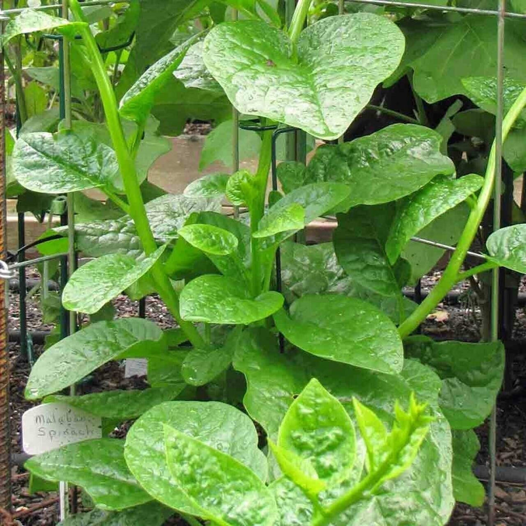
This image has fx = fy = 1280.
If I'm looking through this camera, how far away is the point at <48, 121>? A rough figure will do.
Around 137 cm.

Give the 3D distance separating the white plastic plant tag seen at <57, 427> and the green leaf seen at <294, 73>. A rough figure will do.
Around 36 cm.

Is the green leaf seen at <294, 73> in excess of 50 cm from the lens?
Yes.

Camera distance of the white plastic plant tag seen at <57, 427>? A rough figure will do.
Around 104 cm.

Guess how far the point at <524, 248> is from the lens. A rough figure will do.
Around 94 cm.

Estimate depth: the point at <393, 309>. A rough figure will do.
Around 106 cm.

